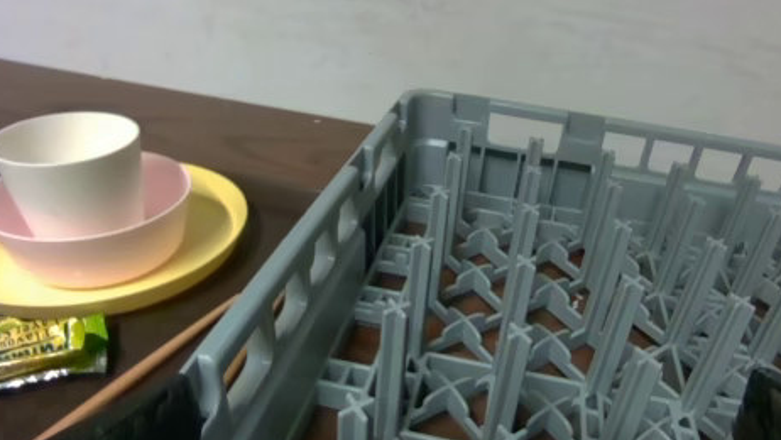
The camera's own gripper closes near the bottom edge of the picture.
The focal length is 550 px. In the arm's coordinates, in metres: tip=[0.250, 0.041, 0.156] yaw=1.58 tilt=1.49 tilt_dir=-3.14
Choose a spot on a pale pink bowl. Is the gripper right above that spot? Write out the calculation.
Pale pink bowl: at (97, 261)
Spot straight below the gripper: below the picture
Offset right in the picture ≈ -0.206 m
Offset up in the picture ≈ 0.203 m
Picture right, in the arm's axes = (cos(yaw), sin(yaw)) = (cos(1.58), sin(1.58)) = (-0.009, 1.000)
Picture up, in the arm's axes = (-sin(yaw), cos(yaw)) = (-1.000, -0.009)
Move = offset right * picture right + offset up * picture up = -0.206 * (-0.009, 1.000) + 0.203 * (-1.000, -0.009) = (-0.201, -0.208) m
Goal = tip + move = (0.250, 0.041) + (-0.201, -0.208) = (0.049, -0.167) m
Distance to move = sqrt((-0.201)^2 + (-0.208)^2) = 0.289 m
Lined up (within 0.02 m)? 0.289 >= 0.02, so no
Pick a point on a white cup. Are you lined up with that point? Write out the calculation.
White cup: at (81, 187)
Spot straight below the gripper: below the picture
Offset right in the picture ≈ -0.207 m
Offset up in the picture ≈ 0.208 m
Picture right, in the arm's axes = (cos(yaw), sin(yaw)) = (cos(1.58), sin(1.58)) = (-0.009, 1.000)
Picture up, in the arm's axes = (-sin(yaw), cos(yaw)) = (-1.000, -0.009)
Move = offset right * picture right + offset up * picture up = -0.207 * (-0.009, 1.000) + 0.208 * (-1.000, -0.009) = (-0.206, -0.209) m
Goal = tip + move = (0.250, 0.041) + (-0.206, -0.209) = (0.044, -0.168) m
Distance to move = sqrt((-0.206)^2 + (-0.209)^2) = 0.293 m
Lined up (within 0.02 m)? 0.293 >= 0.02, so no
